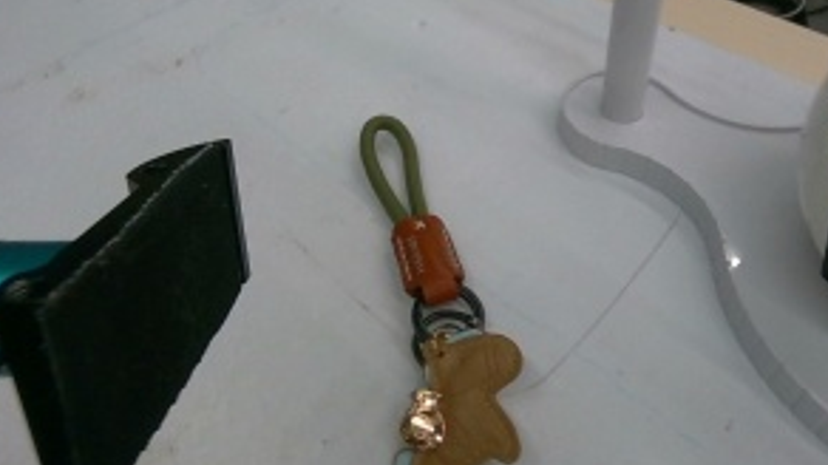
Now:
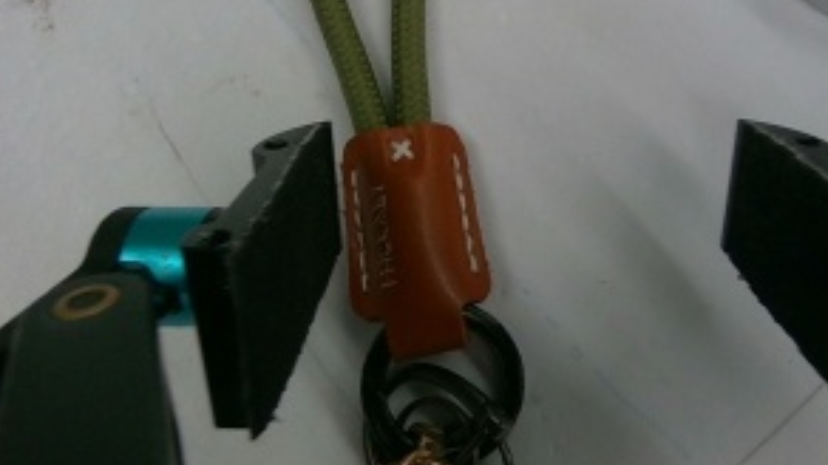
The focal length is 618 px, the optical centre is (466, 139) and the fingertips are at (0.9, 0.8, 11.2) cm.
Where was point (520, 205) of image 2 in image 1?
[473, 250]
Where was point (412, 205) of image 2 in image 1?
[427, 244]
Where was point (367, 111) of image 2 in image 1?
[400, 215]
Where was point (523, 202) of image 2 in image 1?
[474, 249]
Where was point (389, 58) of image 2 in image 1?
[407, 196]
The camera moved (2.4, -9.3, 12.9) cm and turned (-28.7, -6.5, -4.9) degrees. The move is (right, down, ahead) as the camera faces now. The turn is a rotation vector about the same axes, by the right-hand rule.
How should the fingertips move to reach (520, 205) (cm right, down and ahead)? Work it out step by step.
In image 1: (473, 250)
Lens distortion: small
Corrected for the turn = (473, 250) rotated by (28.7, 6.5, 4.9) degrees = (551, -65)
Shift in y = -65 - 205 = -270 px
Pixels from centre = -65 - 139 = -204 px
Depth = (focal length * move down - pixels from centre * move ahead) / shift = (618 * (-9.3) - (-204) * 12.9) / (-270) = (-5747.4 - (-2631.6)) / (-270) = -3115.8 / (-270) = 11.5 cm
Right of the camera = (x - centre x) * depth / focal length = (520 - 466) * 11.5 / 618 = 1.0 cm
Down from the camera = (y - centre y) * depth / focal length = (205 - 139) * 11.5 / 618 = 1.2 cm
Offset = (right, down, depth) - fingertips = (1.0, 1.2, 11.5) - (0.9, 0.8, 11.2) = (0.1, 0.4, 0.3) cm
If I closed now, would that point be between the fingertips? yes
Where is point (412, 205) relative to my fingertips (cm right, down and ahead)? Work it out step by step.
In image 1: (427, 244)
Lens distortion: small
Corrected for the turn = (427, 244) rotated by (28.7, 6.5, 4.9) degrees = (503, -75)
Shift in y = -75 - 205 = -280 px
Pixels from centre = -75 - 139 = -214 px
Depth = (focal length * move down - pixels from centre * move ahead) / shift = (618 * (-9.3) - (-214) * 12.9) / (-280) = (-5747.4 - (-2760.6)) / (-280) = -2986.8 / (-280) = 10.7 cm
Right of the camera = (x - centre x) * depth / focal length = (412 - 466) * 10.7 / 618 = -0.9 cm
Down from the camera = (y - centre y) * depth / focal length = (205 - 139) * 10.7 / 618 = 1.1 cm
Offset = (right, down, depth) - fingertips = (-0.9, 1.1, 10.7) - (0.9, 0.8, 11.2) = (-1.8, 0.3, -0.5) cm
If I closed now, would that point be between the fingertips? yes
